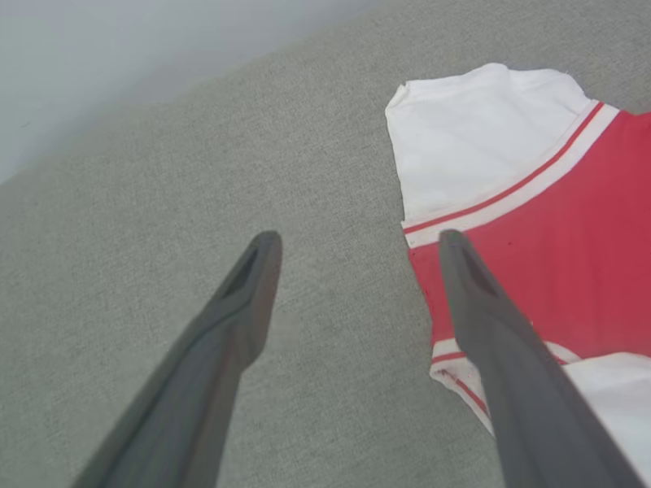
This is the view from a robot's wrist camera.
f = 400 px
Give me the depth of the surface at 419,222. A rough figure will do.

0.27 meters

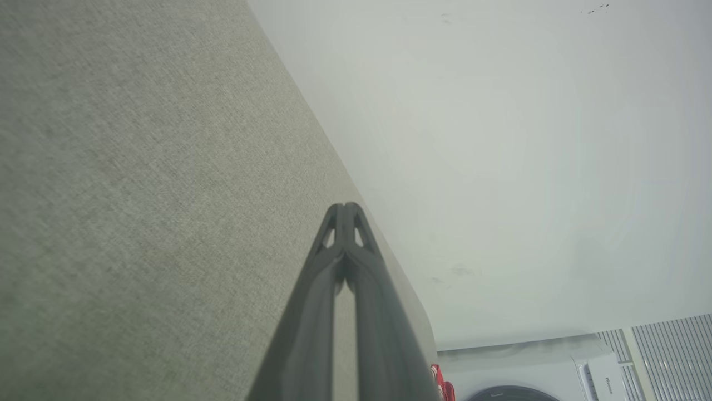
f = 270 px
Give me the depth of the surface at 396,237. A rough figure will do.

0.86 meters

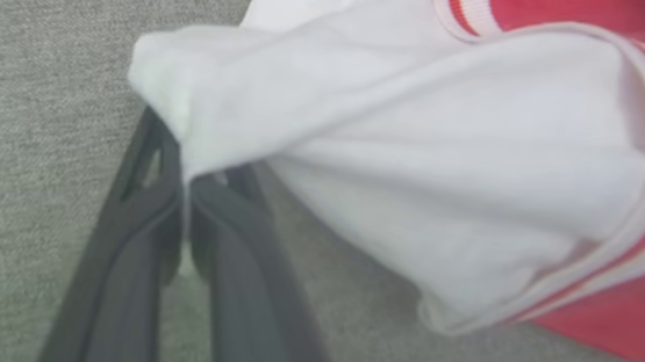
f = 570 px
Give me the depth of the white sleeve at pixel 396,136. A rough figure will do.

0.10 meters

